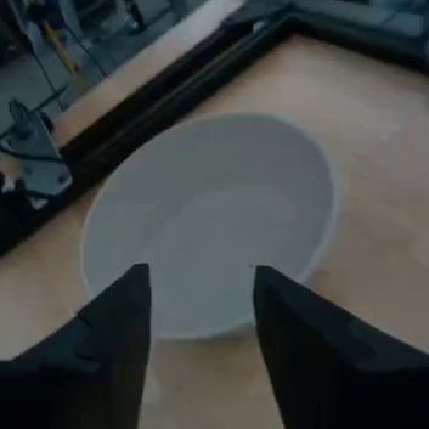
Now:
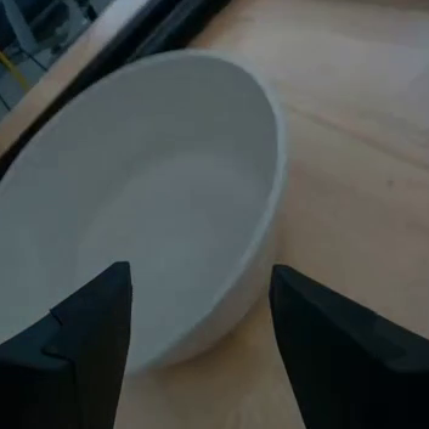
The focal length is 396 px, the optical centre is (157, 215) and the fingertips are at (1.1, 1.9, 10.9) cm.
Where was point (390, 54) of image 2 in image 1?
[381, 116]
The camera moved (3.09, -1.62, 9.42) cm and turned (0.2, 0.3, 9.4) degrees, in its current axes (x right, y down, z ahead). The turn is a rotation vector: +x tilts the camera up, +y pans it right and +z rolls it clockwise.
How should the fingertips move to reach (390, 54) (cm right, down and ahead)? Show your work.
Match in image 1: (381, 116)
Lens distortion: small
With the camera's turn undone = (381, 116) rotated by (-0.2, -0.3, -9.4) degrees = (359, 83)
Shift in x = 359 - 390 = -31 px
Pixels from centre = 359 - 157 = 202 px
Depth = (focal length * move right - pixels from centre * move ahead) / shift = (396 * 3.09 - 202 * 9.42) / (-31) = (1223.64 - 1902.84) / (-31) = -679.2 / (-31) = 21.9 cm
Right of the camera ≈ 13.1 cm
Down from the camera ≈ -9.1 cm
Offset = (right, down, depth) - fingertips = (13.1, -9.1, 21.9) - (1.1, 1.9, 10.9) = (12.0, -11.0, 11.0) cm
If I closed now, would that point be between the fingertips? no
